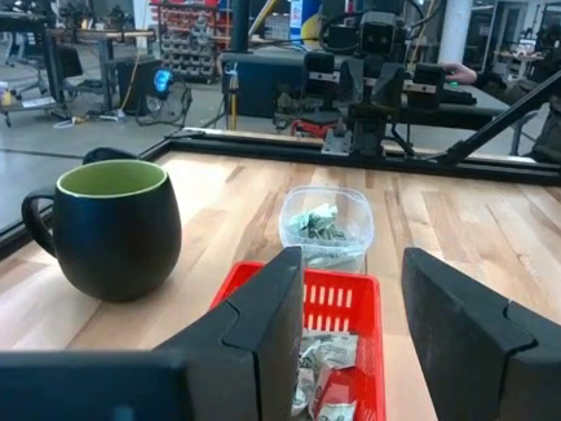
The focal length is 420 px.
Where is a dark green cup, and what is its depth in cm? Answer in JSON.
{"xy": [113, 244], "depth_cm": 32.3}
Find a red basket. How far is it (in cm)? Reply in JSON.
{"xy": [343, 302], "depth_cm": 30.9}
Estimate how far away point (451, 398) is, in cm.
7.7
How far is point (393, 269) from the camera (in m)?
0.413
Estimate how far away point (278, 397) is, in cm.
7.1
